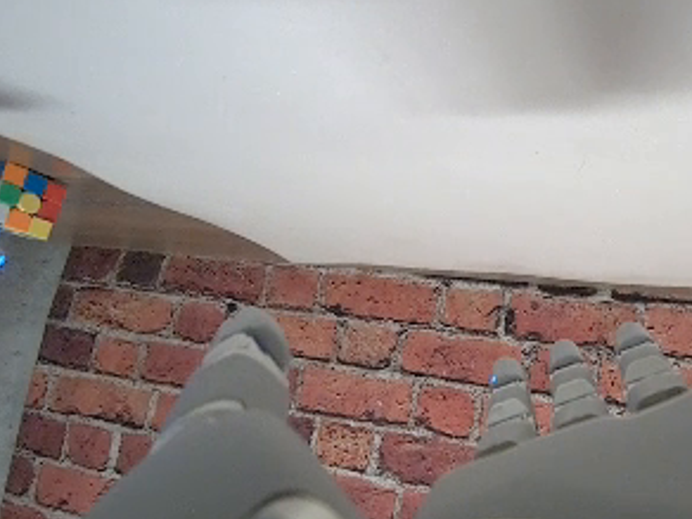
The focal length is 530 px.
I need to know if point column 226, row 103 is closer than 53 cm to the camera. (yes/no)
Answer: Yes.
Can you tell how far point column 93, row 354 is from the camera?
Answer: I'd say 103.7 cm.
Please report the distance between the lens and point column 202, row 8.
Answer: Depth: 26.2 cm.
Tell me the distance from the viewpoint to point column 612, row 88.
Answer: Point column 612, row 88 sits about 22.1 cm away.
